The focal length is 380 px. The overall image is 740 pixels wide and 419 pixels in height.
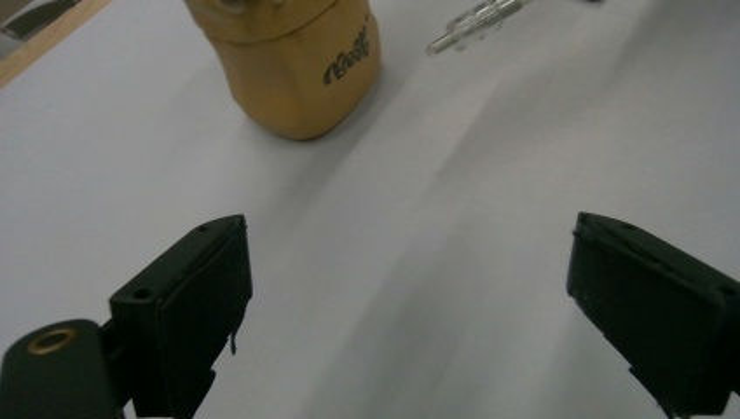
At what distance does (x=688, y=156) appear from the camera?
15.7 centimetres

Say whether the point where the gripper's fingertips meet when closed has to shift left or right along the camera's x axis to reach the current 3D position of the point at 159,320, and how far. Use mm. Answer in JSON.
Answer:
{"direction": "left", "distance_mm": 43}

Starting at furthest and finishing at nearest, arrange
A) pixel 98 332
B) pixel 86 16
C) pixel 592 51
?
1. pixel 86 16
2. pixel 592 51
3. pixel 98 332

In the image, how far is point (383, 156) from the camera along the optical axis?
0.19 metres

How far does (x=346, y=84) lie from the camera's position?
0.600 ft

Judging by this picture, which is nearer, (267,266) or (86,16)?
(267,266)

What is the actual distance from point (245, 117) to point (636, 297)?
20.7 cm

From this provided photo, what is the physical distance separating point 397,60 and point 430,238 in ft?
0.38

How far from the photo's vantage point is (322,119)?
18.7 centimetres

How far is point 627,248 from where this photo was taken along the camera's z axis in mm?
75

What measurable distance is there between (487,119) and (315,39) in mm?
90

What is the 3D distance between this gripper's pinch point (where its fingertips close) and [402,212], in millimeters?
59

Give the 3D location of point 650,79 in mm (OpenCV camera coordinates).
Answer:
(133, -62, 179)

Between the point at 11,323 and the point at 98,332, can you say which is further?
the point at 11,323

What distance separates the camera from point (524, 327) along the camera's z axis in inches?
5.46

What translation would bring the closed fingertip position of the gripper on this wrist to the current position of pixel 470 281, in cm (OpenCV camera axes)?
(3.0, 2.1, 3.7)

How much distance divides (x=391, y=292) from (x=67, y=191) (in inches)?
8.04

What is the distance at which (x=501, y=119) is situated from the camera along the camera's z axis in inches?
7.29

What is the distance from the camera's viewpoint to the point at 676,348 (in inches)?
2.55

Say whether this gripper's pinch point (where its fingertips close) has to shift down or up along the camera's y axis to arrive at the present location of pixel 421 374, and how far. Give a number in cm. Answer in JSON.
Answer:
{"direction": "down", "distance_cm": 5.3}

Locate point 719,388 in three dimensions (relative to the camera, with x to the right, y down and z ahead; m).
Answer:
(0.056, 0.029, 0.061)

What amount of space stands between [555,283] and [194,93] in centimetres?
23.2

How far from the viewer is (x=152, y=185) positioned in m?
0.21

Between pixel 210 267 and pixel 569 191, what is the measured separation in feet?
0.48

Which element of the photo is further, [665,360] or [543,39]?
[543,39]

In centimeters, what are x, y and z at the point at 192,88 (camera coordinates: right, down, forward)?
(-11.5, -7.9, 24.4)

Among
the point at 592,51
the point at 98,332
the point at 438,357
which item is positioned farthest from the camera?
the point at 592,51
